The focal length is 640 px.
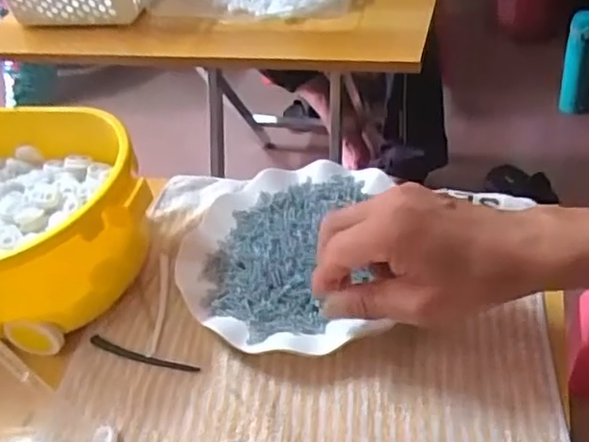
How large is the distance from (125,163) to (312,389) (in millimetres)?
200

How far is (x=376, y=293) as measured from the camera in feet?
1.206

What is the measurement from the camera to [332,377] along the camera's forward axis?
419mm

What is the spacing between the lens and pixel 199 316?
1.452 ft

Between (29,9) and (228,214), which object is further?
(29,9)

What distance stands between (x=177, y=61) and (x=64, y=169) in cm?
30.8

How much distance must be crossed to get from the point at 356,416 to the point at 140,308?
185 mm

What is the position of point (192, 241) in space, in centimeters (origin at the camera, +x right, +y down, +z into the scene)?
(-7.6, 1.6, 49.4)

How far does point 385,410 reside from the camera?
39.2 cm

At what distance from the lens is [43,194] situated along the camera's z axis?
0.495 metres

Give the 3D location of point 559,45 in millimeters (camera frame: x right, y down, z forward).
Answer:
(631, -418, 1468)

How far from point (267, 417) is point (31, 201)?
24.4 cm

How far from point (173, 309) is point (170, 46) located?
1.384ft

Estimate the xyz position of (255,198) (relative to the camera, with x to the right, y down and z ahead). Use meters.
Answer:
(-0.031, -0.019, 0.524)

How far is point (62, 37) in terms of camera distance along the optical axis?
852 millimetres

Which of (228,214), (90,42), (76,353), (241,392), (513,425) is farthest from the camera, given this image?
(90,42)

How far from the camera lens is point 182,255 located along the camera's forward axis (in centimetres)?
48.5

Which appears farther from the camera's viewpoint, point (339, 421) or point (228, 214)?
point (228, 214)

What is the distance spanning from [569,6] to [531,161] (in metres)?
0.419

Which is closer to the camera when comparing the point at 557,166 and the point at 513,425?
the point at 513,425

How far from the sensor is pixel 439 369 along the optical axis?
411mm

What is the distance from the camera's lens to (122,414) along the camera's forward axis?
425 millimetres

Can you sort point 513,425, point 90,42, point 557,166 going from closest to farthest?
point 513,425, point 90,42, point 557,166
